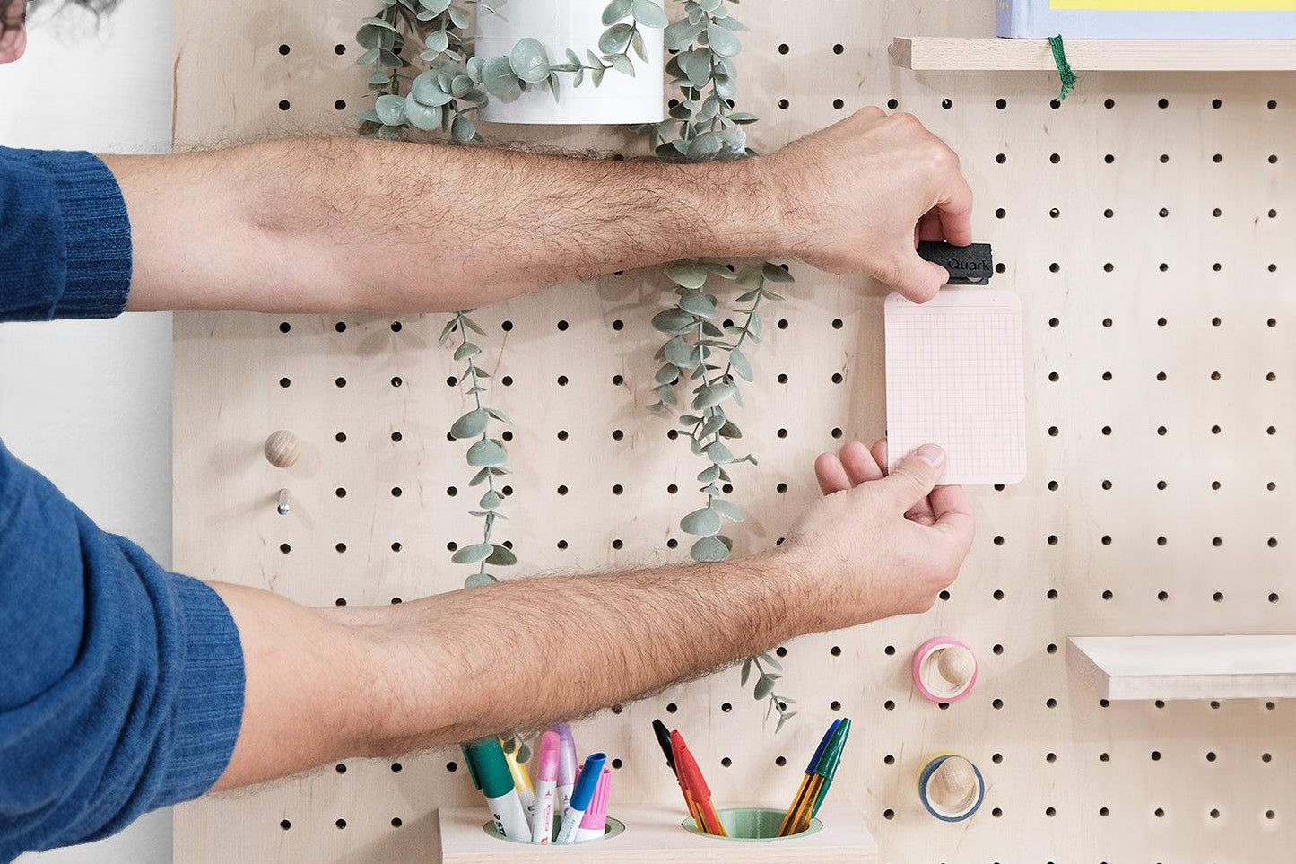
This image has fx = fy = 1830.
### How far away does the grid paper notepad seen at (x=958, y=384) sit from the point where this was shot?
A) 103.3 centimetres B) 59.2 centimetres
A

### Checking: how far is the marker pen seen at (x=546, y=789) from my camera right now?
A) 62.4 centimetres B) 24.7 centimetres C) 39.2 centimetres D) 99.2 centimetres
D

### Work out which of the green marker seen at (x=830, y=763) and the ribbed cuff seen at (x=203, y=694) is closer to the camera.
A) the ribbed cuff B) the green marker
A

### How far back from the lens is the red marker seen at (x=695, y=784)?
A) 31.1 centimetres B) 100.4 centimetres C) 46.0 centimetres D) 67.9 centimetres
B

